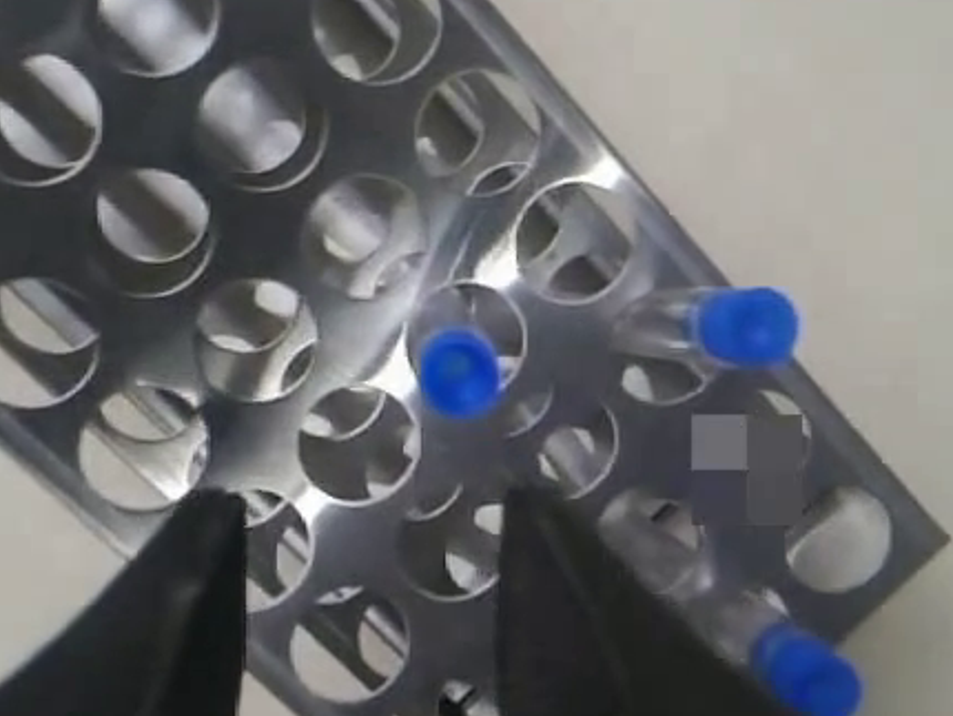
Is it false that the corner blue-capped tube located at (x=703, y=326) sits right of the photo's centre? no
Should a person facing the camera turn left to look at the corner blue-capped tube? yes
